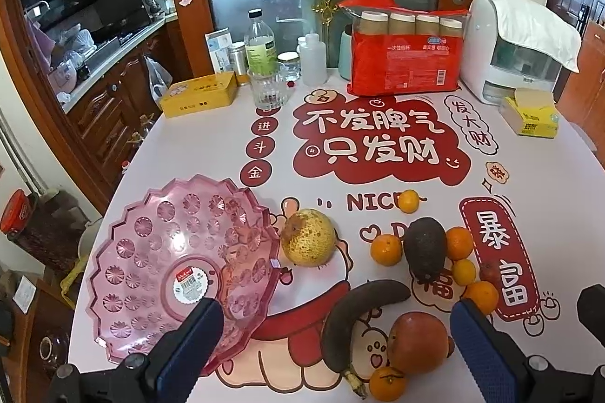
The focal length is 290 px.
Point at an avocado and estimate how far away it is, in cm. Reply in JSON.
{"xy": [424, 241], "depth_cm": 33.0}
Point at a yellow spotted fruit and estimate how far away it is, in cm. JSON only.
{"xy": [308, 237], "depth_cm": 32.8}
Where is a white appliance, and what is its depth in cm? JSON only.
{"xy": [517, 44], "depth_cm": 43.0}
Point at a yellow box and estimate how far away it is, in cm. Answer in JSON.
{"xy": [207, 92], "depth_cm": 56.1}
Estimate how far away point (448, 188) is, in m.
0.444
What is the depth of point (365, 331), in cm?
31.7
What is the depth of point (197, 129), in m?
0.551
